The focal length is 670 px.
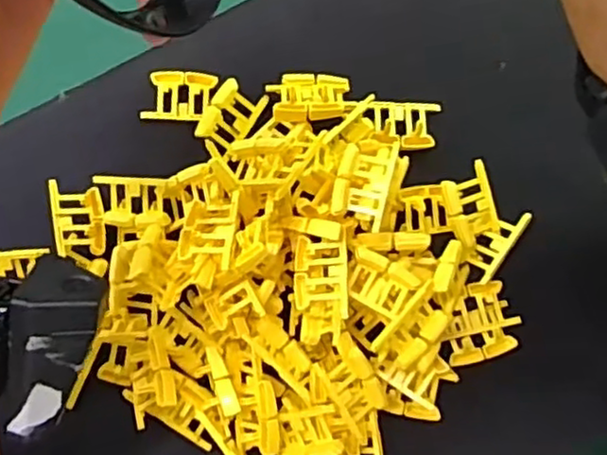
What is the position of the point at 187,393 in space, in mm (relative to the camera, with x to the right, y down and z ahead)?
(-58, 83, 332)

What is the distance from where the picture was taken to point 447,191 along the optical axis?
353 mm

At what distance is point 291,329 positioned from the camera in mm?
339

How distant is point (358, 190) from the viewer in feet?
1.08

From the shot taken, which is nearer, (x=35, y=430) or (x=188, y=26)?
(x=188, y=26)

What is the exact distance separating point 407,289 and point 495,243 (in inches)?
2.37

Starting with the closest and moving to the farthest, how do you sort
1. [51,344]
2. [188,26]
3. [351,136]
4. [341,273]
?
[188,26]
[51,344]
[341,273]
[351,136]

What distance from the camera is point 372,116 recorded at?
368 millimetres

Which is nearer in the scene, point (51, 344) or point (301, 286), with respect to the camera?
point (51, 344)

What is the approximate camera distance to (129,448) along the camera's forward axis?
0.34m

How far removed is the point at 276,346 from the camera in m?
0.33

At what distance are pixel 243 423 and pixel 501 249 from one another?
16.0 cm

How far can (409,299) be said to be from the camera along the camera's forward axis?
12.89 inches

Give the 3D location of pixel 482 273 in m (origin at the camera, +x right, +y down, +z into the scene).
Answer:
(0.093, 0.024, 0.357)

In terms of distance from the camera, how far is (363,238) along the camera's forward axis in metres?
0.34

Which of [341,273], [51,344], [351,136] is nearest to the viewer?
[51,344]

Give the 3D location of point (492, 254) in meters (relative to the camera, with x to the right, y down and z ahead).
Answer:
(0.098, 0.014, 0.357)

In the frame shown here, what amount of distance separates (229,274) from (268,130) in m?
0.09

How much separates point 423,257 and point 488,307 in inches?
1.69

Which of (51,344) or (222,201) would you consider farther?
(222,201)

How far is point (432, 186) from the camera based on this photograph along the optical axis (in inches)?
14.09

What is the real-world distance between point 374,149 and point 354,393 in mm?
120

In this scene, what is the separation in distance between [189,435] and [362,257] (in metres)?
0.13
